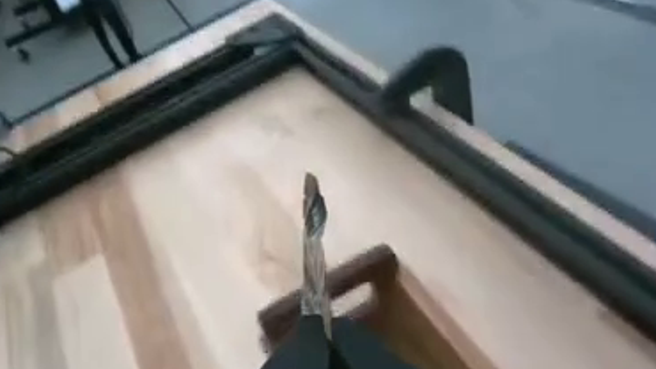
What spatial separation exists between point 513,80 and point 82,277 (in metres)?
1.704

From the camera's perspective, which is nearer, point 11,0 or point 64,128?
point 64,128

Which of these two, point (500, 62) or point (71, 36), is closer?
point (500, 62)

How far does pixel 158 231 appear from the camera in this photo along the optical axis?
16.32 inches

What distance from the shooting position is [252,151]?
0.460 m

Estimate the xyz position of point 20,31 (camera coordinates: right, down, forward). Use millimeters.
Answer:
(-1975, -986, 3589)

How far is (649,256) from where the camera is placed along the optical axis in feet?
0.950

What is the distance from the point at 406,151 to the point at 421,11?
210.1cm

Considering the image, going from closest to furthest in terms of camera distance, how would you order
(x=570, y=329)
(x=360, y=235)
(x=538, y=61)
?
(x=570, y=329) → (x=360, y=235) → (x=538, y=61)

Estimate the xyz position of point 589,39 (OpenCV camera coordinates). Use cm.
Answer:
(81.4, -44.8, 193.8)

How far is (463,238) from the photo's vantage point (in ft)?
1.126

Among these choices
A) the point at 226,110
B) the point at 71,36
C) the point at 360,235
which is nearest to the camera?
the point at 360,235

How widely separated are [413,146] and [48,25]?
3728mm

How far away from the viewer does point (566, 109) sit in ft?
5.612

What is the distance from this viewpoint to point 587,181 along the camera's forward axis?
4.839ft

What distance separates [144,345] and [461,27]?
207.1 cm

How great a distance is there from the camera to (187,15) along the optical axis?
9.729 ft

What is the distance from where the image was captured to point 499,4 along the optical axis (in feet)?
7.421

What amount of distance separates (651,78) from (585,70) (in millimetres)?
177

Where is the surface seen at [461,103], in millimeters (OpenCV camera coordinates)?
(99, -59, 451)

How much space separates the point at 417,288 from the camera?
265 millimetres

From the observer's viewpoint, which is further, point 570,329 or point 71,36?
point 71,36

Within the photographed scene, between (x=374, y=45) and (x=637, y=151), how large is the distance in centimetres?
106.1
